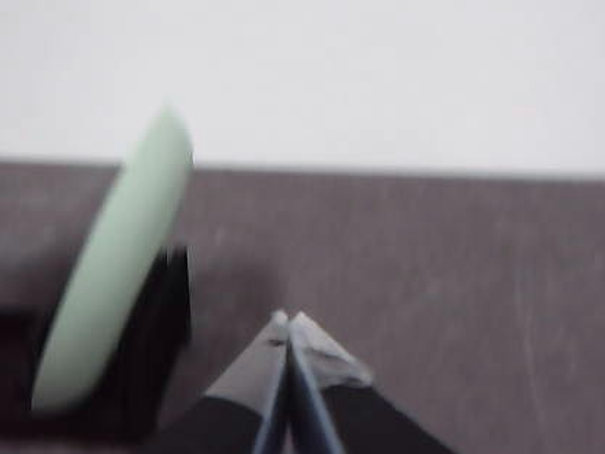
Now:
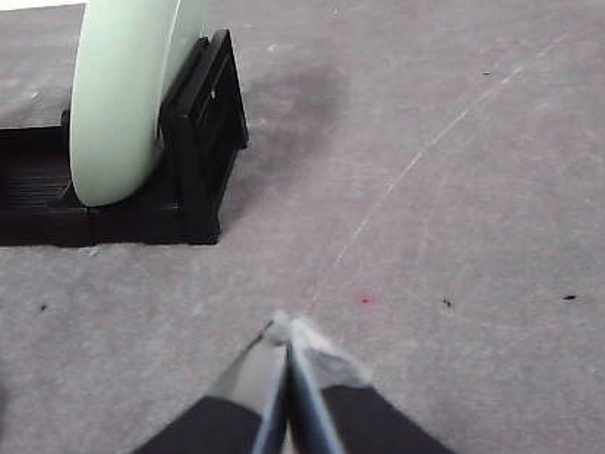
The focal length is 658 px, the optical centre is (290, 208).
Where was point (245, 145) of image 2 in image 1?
[188, 344]
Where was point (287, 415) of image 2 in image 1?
on the gripper
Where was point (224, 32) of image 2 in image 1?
[182, 251]
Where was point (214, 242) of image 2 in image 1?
hidden
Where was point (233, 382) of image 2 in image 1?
on the gripper
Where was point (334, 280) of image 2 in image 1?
out of view
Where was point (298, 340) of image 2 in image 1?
on the gripper
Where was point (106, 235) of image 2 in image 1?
[50, 436]
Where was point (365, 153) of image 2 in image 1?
hidden
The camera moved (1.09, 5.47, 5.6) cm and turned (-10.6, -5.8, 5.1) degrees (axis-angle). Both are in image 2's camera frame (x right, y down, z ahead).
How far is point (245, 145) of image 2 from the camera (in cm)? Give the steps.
Match in image 1: (188, 344)
Lens distortion: small
Without the rotation = (188, 344) rotated by (10.6, 5.8, -5.1) degrees = (264, 225)
Parallax in y = 225 − 145 = 80 px
Pixels from centre = 225 − 208 = 17 px
Depth = (focal length × move down − pixels from centre × move ahead) ÷ parallax = (658 × 5.47 − 17 × 5.6) ÷ 80 = (3599.26 − 95.2) ÷ 80 = 3504.06 ÷ 80 = 43.8 cm
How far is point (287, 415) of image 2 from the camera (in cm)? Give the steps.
Match in image 1: it moves with the camera, so can't triangulate
Estimated depth ≈ 11.6 cm
